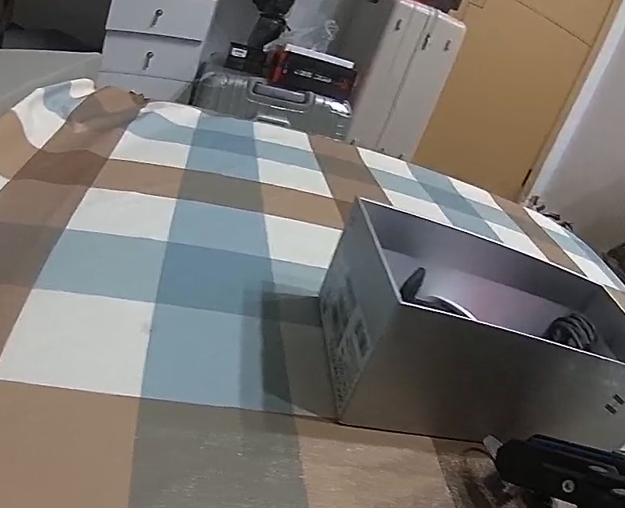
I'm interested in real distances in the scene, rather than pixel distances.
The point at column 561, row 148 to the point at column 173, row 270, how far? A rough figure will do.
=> around 9 ft
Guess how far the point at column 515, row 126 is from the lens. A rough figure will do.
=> around 8 ft
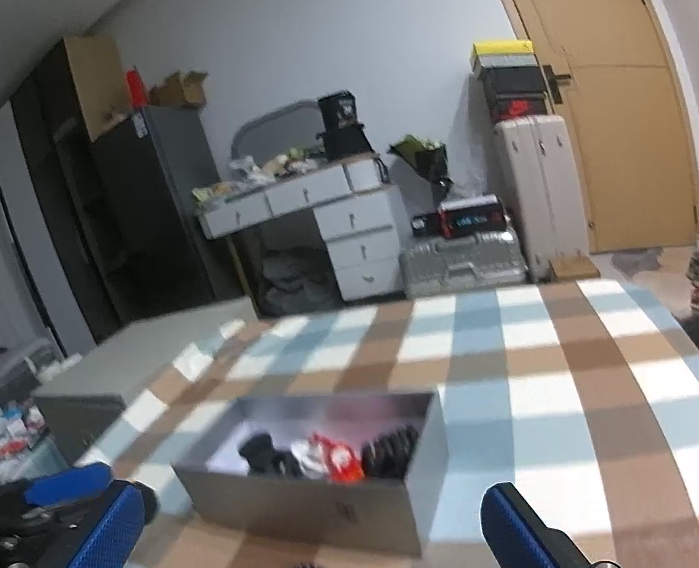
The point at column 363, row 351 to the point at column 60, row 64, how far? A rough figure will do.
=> around 9 ft
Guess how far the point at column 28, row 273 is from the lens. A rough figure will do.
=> around 8 ft
